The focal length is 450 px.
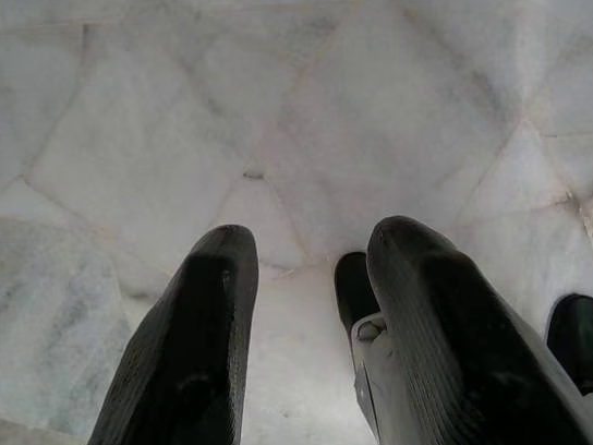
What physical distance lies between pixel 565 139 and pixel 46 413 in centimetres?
90.2

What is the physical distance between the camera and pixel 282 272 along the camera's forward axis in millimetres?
678

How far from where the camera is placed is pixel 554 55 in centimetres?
66.4

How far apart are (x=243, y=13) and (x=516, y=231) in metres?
0.541

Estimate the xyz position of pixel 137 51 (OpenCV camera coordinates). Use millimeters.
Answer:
(-265, -285, 721)

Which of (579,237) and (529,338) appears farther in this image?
(579,237)

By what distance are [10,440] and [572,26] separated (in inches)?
42.63

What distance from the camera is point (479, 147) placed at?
665 mm

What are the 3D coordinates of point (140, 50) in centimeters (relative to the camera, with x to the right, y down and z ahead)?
(-26.1, -28.7, 72.0)

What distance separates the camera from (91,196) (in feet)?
2.318

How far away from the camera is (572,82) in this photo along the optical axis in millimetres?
660

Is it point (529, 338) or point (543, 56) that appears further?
point (543, 56)

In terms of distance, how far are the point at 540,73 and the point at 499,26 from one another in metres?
0.094

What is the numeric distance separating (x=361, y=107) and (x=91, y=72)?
45.5cm

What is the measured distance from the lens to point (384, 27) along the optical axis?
68.6 cm

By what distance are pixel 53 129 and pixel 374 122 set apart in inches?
20.84

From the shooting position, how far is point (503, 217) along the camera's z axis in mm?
659

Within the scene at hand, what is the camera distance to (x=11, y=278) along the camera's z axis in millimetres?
714

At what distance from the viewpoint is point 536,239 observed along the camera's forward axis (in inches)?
25.77

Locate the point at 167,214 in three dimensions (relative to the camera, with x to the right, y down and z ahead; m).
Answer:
(-0.205, -0.013, 0.696)

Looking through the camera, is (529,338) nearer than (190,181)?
Yes
